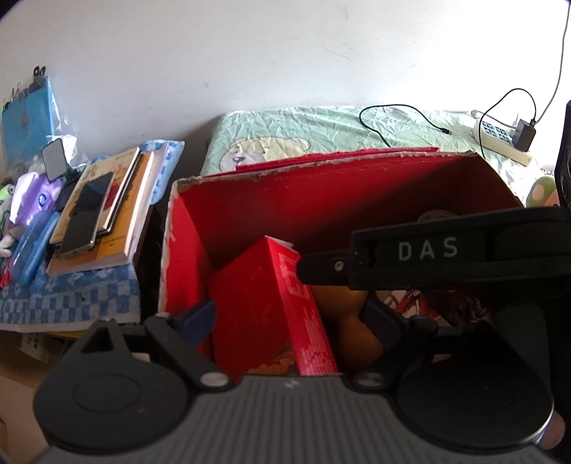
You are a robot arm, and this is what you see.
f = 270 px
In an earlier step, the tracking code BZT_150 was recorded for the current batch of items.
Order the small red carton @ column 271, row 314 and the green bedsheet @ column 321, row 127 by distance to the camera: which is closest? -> the small red carton
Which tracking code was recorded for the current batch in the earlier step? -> The recorded tracking code was BZT_150.
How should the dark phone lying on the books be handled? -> Grip it gently by its edges.
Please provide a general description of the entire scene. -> An open red box stands in the center, with a black gripper in the foreground. Behind the box is a pale green patterned cloth with a white power strip and black cables on it, against a plain light wall. To the left, a surface with a blue patterned covering holds books, a dark phone and assorted small items.
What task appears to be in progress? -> The gripper appears to be placing items into an open box or taking them out of it.
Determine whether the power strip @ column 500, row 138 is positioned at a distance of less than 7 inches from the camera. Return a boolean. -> false
